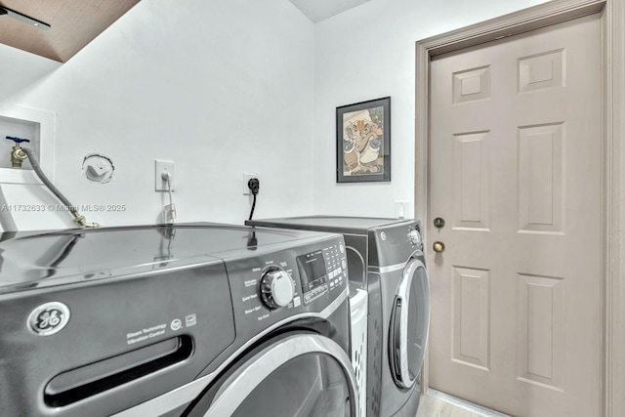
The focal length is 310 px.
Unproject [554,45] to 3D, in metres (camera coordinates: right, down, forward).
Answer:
(1.18, -0.80, 1.49)

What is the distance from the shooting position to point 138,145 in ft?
3.81

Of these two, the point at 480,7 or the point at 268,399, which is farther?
the point at 480,7

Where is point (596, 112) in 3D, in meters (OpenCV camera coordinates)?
(1.31, -0.44, 1.41)

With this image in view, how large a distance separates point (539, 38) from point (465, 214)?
0.94 m

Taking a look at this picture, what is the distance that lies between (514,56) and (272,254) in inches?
68.5

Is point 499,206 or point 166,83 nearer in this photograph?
point 166,83

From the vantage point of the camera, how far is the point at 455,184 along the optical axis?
5.69 ft

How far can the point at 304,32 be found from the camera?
2.04m

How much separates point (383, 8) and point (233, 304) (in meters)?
2.03

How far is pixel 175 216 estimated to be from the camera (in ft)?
4.14

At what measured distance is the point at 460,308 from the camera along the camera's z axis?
1.73 metres

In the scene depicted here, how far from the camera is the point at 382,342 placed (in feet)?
3.63

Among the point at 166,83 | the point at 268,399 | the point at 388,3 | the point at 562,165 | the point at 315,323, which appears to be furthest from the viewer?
the point at 388,3

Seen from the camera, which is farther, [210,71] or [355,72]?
[355,72]

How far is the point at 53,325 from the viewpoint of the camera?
0.31 meters

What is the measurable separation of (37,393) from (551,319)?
6.31ft

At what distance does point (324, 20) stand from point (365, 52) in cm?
42

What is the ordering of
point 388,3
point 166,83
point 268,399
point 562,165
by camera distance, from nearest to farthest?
point 268,399
point 166,83
point 562,165
point 388,3

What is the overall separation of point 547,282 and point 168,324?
69.8 inches

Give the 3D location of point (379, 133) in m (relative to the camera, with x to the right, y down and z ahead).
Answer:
(0.41, -0.46, 1.86)

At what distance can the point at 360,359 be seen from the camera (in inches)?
38.1

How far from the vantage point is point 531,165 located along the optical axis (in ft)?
5.06
